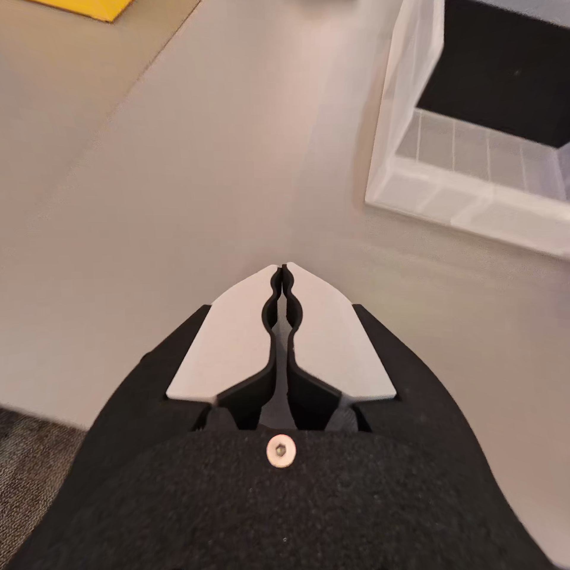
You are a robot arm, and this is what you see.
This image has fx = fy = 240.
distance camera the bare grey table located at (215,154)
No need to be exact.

0.20 meters

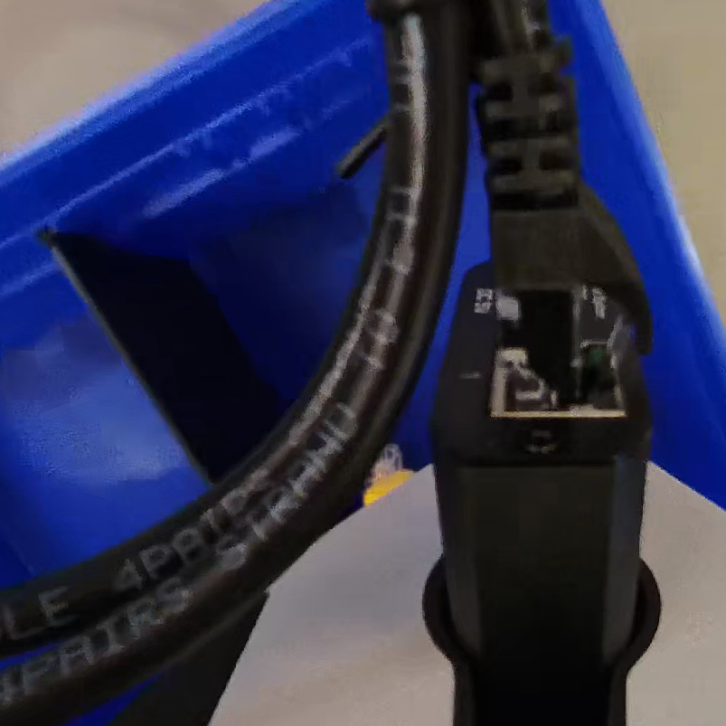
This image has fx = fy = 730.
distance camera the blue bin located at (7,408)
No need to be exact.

0.32 meters

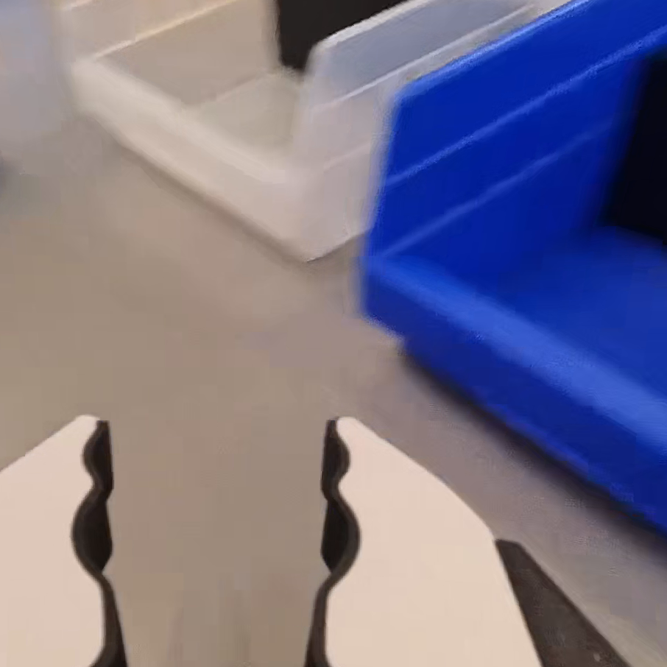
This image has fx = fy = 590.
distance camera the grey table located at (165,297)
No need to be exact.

0.30 meters

